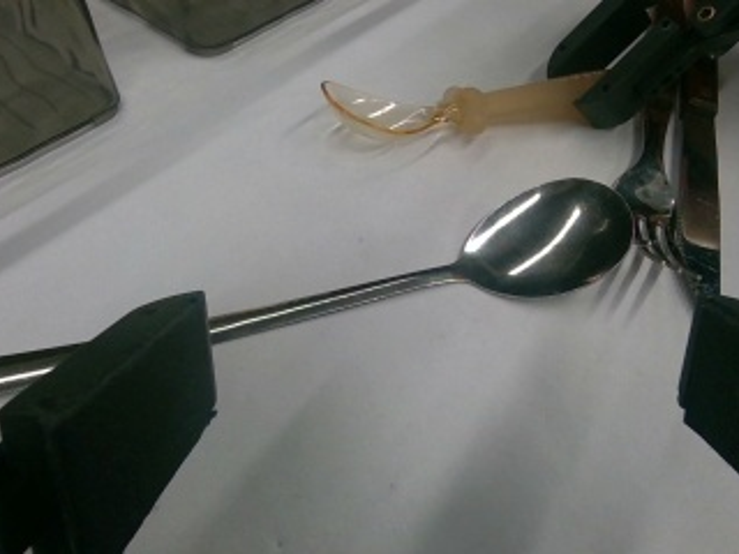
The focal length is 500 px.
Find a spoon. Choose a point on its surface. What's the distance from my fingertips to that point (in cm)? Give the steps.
Where the fingertips would meet: pixel (442, 309), depth ≈ 11.4 cm
Spoon: pixel (469, 109), depth ≈ 19.4 cm
Ahead = object depth − fingertip depth = 19.4 − 11.4 = 8.0 cm
Right of the fingertips ≈ 1.8 cm
Down from the fingertips ≈ -7.2 cm
Straight-line distance = √(ahead² + right² + down²) = √(8.0² + 1.8² + (-7.2)²) = 10.9 cm
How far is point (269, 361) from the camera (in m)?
0.13
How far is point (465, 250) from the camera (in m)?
0.15
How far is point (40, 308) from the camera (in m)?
0.13
